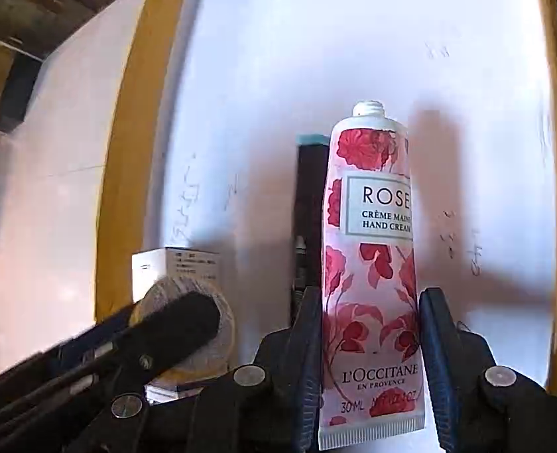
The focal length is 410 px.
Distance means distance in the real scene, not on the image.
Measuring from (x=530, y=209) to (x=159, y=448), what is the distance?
0.434 feet

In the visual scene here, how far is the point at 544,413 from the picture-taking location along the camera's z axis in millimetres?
57

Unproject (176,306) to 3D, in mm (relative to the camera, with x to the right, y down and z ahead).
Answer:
(-35, 26, 132)

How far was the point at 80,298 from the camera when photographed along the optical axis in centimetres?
125.6

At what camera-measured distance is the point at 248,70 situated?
21.2 centimetres

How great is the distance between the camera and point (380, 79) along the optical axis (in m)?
0.163

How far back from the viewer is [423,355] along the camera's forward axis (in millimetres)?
105

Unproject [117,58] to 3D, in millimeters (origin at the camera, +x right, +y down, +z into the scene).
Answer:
(-626, -595, 1342)

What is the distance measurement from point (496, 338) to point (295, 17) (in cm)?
18.1

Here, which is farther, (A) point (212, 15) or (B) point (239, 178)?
(A) point (212, 15)

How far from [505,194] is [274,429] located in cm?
11.1

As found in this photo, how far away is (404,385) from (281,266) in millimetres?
88

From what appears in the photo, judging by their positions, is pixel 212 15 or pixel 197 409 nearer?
pixel 197 409

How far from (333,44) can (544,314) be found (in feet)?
0.492

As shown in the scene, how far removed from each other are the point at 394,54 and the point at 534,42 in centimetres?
6.1

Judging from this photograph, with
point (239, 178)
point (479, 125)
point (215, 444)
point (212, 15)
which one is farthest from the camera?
point (212, 15)

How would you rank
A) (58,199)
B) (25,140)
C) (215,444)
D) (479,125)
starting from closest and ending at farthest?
1. (215,444)
2. (479,125)
3. (58,199)
4. (25,140)

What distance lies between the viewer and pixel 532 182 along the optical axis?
0.122m

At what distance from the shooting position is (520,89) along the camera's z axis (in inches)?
4.97

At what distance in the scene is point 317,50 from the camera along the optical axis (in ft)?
0.607

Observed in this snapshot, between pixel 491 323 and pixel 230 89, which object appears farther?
pixel 230 89

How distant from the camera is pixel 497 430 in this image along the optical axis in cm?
6.1

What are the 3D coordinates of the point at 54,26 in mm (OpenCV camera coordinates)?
(-1273, -1013, 1776)
